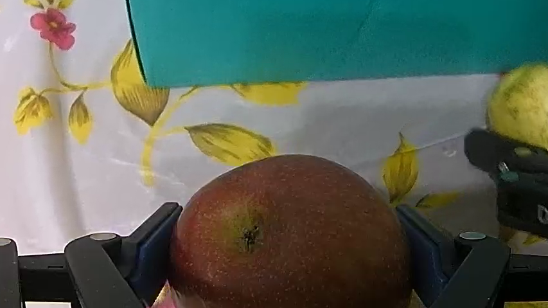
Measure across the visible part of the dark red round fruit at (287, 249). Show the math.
Physical span ≈ 5.6 cm
Edge pixels: (170, 249), (408, 249)
Span in pixels = 408 - 170 = 238 px
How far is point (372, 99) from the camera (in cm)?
25.1
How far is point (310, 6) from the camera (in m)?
0.206
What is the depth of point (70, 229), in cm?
19.2
